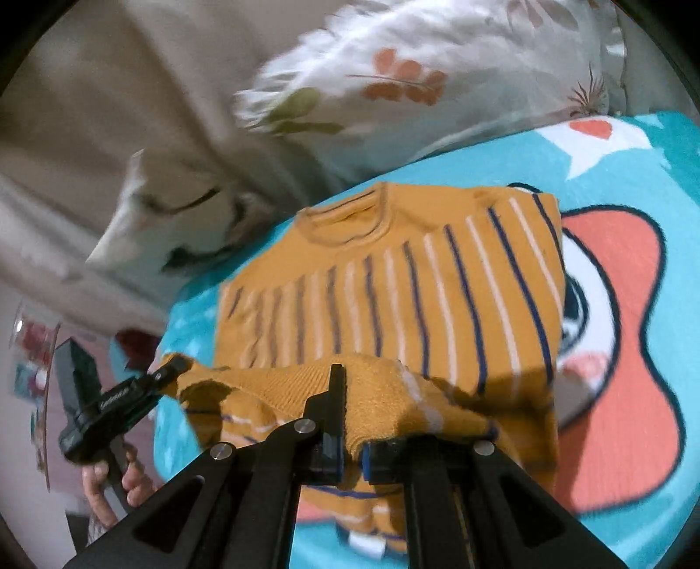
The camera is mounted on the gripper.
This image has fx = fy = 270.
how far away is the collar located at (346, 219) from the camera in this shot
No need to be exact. 13 inches
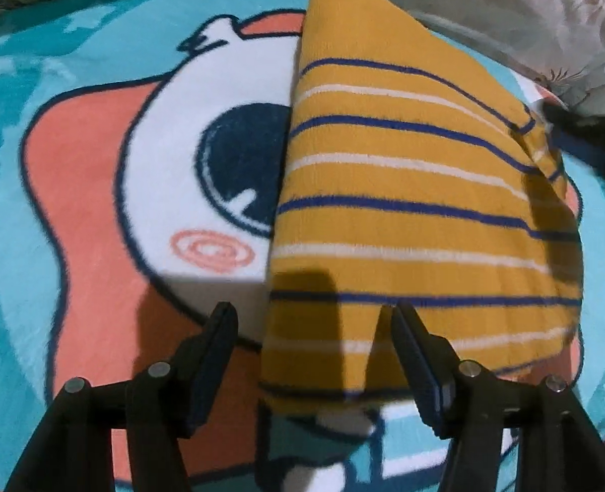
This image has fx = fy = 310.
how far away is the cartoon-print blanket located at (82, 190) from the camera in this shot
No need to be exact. 6 inches
